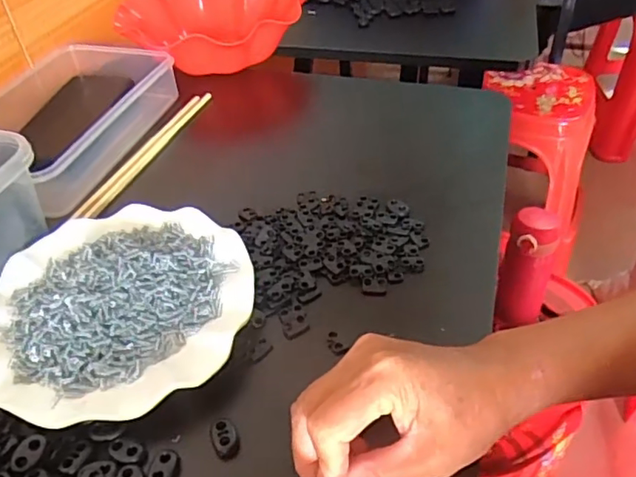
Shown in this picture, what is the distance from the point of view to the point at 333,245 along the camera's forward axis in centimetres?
44.5

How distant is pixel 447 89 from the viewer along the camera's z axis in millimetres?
626

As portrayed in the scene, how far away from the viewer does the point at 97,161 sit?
591 millimetres

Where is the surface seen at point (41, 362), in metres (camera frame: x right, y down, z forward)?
(-0.173, 0.077, 0.365)

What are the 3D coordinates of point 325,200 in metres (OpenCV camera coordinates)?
(0.007, -0.034, 0.489)

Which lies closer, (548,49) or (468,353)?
(468,353)

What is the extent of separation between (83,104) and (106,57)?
0.088 m

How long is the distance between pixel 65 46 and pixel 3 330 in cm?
39.6

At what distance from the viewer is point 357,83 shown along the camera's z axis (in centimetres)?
65.5

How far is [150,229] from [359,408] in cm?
25.4

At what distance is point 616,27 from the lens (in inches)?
70.42

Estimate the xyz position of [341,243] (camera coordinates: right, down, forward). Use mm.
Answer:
(19, 4, 446)

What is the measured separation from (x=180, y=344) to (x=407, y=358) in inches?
6.71

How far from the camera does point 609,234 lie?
1588 mm

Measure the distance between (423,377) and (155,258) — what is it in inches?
8.65

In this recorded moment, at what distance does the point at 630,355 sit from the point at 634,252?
55.96 inches

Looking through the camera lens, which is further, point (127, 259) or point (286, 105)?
point (286, 105)

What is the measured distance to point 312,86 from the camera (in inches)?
26.11

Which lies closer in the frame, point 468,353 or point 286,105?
point 468,353

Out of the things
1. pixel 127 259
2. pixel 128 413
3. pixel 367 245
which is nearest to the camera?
pixel 128 413

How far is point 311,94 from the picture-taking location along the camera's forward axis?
0.661m

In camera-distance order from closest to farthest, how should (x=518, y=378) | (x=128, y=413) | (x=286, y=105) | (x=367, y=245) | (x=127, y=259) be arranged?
(x=518, y=378), (x=128, y=413), (x=127, y=259), (x=367, y=245), (x=286, y=105)

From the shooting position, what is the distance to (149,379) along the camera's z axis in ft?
1.193
